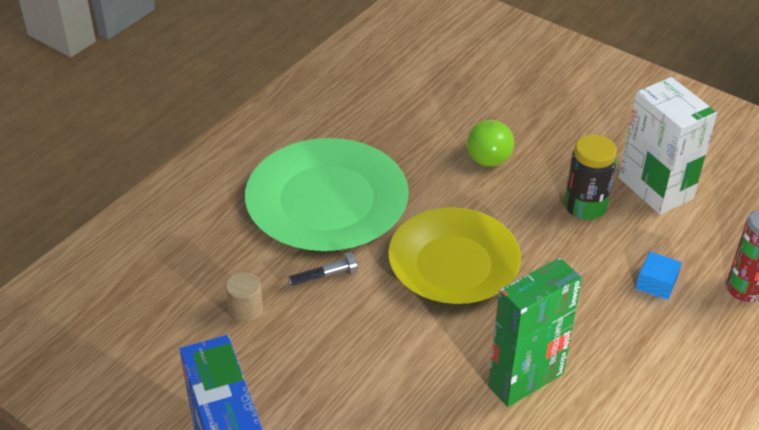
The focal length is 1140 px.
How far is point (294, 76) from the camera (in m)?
1.910
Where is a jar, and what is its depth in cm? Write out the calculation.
Position in the image: (590, 176)
Opposite edges: (582, 218), (598, 135)
Size in the image = √((598 − 582)² + (218 − 135)²) = 85 px
Real size ≈ 12.6 cm
Distance = focal length × real size ÷ size in the image = 1140 × 12.6 ÷ 85 = 169.0 cm
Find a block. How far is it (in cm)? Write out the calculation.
Position in the image: (658, 275)
Opposite edges: (652, 294), (665, 256)
Size in the image = √((665 − 652)² + (294 − 256)²) = 40 px
Real size ≈ 5.6 cm
Distance = focal length × real size ÷ size in the image = 1140 × 5.6 ÷ 40 = 159.6 cm
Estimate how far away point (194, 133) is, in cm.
287.1
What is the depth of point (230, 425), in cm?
118.1
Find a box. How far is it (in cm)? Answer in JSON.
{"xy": [533, 331], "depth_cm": 134.9}
